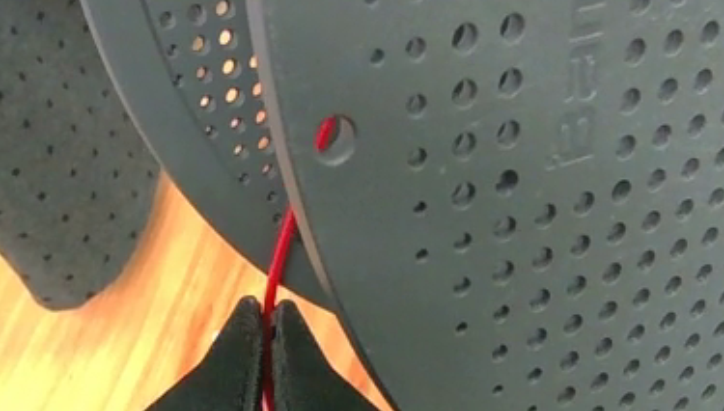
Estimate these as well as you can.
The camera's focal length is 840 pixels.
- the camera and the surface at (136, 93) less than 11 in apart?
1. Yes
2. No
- 1
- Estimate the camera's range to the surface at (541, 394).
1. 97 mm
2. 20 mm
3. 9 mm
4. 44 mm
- 1
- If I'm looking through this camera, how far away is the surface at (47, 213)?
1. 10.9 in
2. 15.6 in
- 2
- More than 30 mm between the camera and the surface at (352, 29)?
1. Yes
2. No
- 1
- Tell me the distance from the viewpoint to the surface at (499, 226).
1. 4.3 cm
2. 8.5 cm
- 2
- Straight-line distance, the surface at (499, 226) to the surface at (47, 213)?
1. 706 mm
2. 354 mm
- 2
